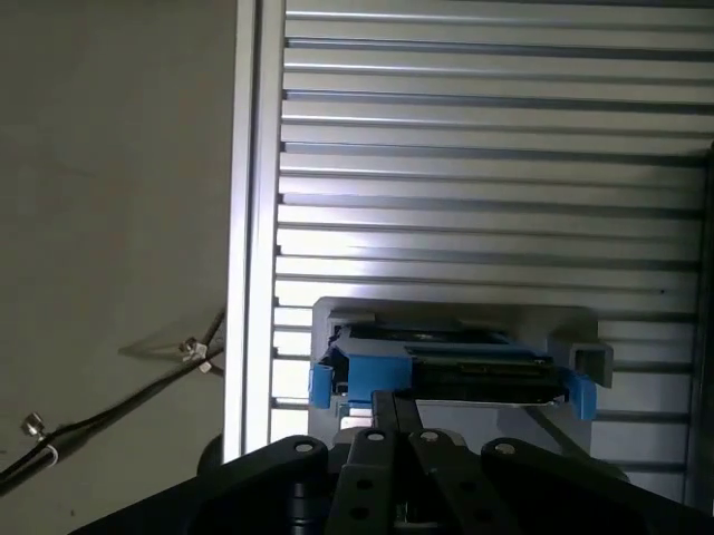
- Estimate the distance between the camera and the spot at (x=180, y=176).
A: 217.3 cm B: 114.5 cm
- B
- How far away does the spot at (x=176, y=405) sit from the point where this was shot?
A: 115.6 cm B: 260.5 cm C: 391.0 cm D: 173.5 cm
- A
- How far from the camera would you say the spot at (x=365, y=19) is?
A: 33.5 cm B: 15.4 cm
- A
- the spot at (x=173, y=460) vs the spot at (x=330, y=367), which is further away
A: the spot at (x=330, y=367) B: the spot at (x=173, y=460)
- B
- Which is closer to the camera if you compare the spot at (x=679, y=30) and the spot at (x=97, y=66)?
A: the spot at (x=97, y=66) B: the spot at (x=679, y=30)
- B
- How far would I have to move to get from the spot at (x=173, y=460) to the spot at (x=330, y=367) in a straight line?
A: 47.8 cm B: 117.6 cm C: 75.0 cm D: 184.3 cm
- B
